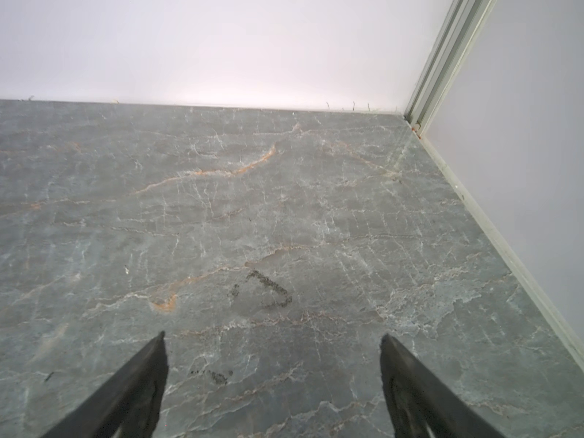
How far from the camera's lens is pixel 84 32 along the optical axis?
0.324m

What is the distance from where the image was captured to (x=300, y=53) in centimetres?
37.8

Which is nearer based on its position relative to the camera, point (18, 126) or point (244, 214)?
point (244, 214)

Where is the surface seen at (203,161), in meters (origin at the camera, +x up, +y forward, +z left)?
(0.067, 0.297, 0.111)

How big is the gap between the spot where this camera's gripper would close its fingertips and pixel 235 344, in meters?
0.095

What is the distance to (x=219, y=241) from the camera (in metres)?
0.228

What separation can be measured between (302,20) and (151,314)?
39.5 cm

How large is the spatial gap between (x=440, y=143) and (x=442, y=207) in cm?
13.8

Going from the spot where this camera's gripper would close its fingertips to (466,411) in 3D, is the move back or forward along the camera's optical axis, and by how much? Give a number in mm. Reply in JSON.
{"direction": "back", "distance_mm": 30}

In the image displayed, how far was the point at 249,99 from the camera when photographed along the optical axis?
412 mm

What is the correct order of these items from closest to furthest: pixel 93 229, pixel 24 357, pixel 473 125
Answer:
1. pixel 24 357
2. pixel 93 229
3. pixel 473 125

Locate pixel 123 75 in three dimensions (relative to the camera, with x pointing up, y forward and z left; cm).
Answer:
(21.4, 36.4, 26.9)

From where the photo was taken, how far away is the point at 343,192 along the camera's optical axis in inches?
11.35

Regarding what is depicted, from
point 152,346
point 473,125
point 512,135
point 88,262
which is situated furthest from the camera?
point 473,125

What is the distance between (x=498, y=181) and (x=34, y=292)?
452 millimetres

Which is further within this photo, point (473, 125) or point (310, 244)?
point (473, 125)

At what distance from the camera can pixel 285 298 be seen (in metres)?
0.202

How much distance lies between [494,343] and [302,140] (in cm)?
27.7

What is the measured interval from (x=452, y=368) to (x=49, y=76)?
60.7 cm

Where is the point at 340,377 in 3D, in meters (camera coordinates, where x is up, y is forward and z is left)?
(-0.101, 0.174, -0.032)

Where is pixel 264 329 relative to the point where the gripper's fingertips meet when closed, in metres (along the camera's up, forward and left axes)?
(-0.030, 0.090, 0.013)

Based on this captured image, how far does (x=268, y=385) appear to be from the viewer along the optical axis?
0.539 ft

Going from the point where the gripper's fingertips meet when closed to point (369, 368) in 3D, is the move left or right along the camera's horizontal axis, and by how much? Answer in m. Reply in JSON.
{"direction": "right", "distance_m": 0.062}

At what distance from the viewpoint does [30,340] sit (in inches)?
6.30

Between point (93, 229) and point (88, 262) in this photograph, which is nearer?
point (88, 262)

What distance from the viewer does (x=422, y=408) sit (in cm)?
7.4

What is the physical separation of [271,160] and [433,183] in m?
0.201
